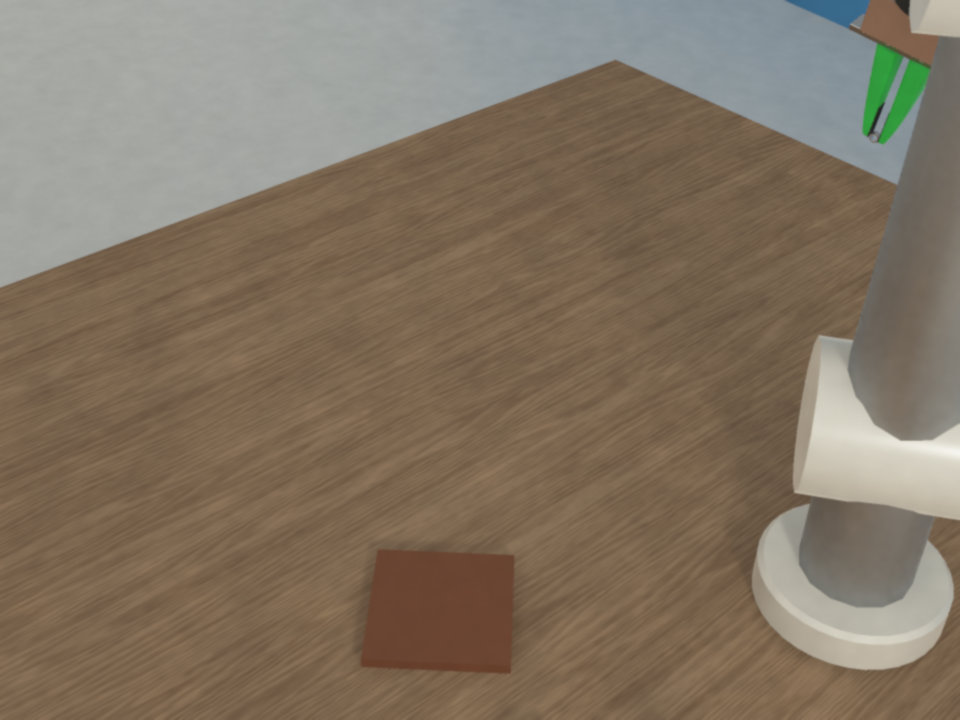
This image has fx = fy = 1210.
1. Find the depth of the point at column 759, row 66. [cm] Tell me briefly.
Approximately 359.5 cm.
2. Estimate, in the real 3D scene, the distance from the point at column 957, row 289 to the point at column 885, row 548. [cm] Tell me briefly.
Approximately 22.8 cm.
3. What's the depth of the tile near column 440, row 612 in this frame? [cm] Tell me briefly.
Around 87.8 cm.
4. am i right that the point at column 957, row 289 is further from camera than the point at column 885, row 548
no
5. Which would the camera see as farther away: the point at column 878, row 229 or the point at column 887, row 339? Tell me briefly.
It's the point at column 878, row 229.
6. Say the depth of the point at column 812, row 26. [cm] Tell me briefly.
It's roughly 384.5 cm from the lens.
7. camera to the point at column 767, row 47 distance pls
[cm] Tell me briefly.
It's 370.8 cm away.
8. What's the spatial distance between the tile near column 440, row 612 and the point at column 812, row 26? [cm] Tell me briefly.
339.4 cm or so.
